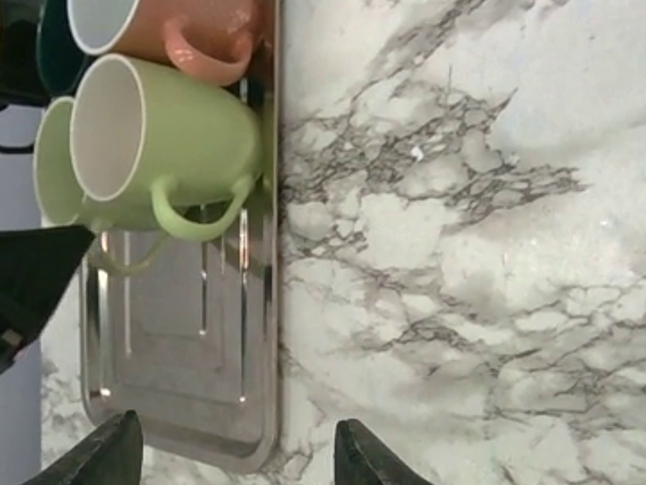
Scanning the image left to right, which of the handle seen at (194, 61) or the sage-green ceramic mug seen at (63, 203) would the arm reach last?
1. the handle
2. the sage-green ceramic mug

1.

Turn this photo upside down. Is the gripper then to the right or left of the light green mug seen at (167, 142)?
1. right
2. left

2.

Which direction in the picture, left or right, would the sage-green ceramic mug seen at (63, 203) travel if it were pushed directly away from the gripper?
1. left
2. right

1.

